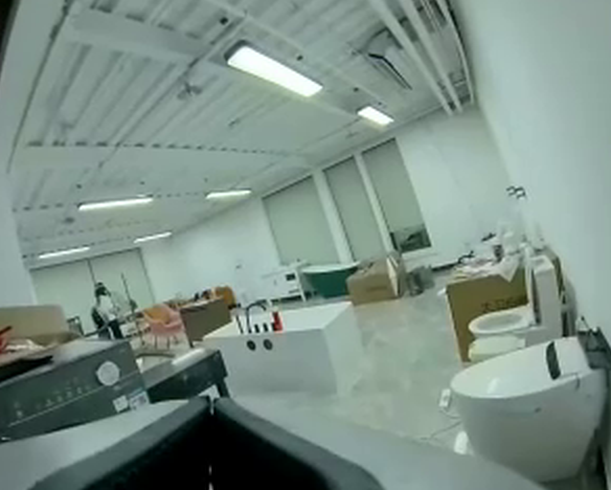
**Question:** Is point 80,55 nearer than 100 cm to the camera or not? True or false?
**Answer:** false

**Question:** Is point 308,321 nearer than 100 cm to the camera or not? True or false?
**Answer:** false

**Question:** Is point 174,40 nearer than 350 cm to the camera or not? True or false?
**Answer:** true

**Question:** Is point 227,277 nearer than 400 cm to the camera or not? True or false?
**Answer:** false

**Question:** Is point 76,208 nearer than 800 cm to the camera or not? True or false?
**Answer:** true

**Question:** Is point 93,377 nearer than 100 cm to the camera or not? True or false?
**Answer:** true

